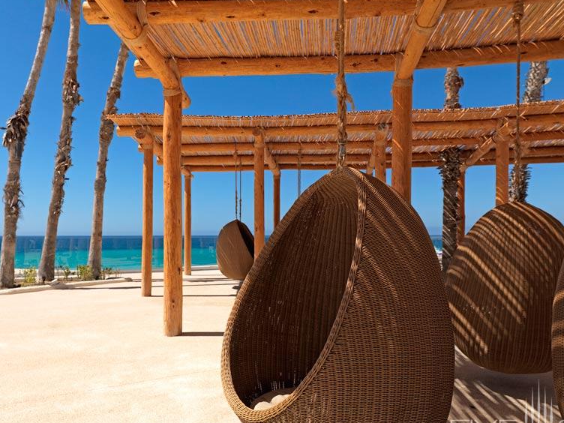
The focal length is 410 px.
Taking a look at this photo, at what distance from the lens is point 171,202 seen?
4.54 meters

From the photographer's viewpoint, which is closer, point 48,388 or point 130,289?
point 48,388

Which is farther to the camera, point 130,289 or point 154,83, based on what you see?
point 130,289

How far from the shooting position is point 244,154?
9.00 metres

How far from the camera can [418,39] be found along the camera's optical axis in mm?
3694

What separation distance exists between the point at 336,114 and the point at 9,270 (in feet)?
24.1

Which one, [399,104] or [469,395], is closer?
[469,395]

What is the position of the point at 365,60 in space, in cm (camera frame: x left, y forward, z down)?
(-90, 454, -163)

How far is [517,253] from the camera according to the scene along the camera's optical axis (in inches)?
104

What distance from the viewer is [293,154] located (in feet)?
29.5

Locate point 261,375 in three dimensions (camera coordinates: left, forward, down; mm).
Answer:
(110, 2123, 872)

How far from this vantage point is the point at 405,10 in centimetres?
359

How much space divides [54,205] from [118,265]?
19.0 m

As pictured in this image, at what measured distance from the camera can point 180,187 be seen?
4.67 meters

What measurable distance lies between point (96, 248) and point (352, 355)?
32.7ft

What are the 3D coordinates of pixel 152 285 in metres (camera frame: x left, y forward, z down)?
(2.93, 9.13, 1.68)

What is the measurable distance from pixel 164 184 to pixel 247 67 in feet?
5.22

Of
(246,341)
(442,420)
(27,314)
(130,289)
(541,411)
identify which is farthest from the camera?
(130,289)

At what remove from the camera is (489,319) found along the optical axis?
99.7 inches

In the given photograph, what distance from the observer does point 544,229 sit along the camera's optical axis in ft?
8.76

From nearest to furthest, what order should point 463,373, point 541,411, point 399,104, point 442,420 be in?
point 442,420, point 541,411, point 463,373, point 399,104

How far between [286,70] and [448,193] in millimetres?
5796

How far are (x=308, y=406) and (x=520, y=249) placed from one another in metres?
2.02
